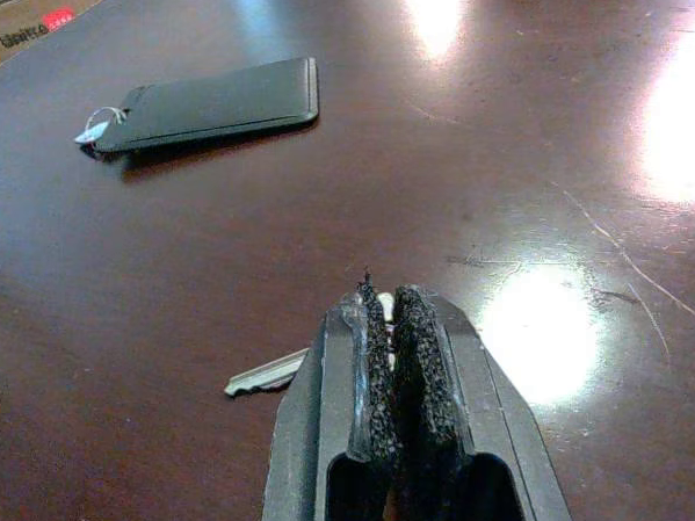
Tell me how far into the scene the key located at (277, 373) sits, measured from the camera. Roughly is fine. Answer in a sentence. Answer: The camera is 132 mm from the key located at (277, 373).
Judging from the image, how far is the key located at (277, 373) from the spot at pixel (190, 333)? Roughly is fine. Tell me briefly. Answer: Looks like 36 mm.
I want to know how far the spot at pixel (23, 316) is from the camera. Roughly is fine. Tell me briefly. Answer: Estimated at 172 mm.
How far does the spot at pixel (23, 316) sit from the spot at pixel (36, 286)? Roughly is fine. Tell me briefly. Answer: About 15 mm apart.
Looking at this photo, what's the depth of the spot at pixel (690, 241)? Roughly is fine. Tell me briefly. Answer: Maybe 130 mm.
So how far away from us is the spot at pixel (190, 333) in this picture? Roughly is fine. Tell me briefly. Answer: Roughly 148 mm from the viewpoint.
